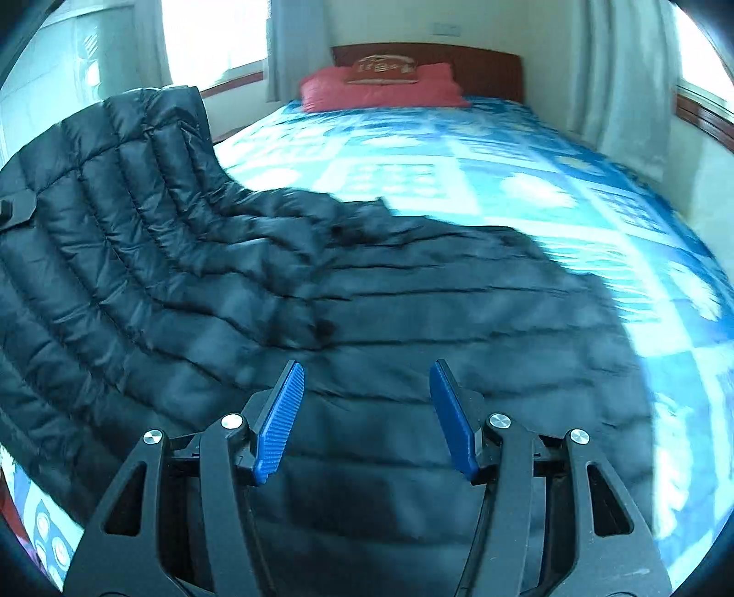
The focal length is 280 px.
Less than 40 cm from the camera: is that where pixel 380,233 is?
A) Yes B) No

A

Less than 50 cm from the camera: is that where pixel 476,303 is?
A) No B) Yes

B

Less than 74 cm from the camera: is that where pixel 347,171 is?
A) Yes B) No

A

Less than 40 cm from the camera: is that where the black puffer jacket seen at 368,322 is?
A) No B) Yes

B

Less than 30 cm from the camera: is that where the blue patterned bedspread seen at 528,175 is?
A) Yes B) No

B

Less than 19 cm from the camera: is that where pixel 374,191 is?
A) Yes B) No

B

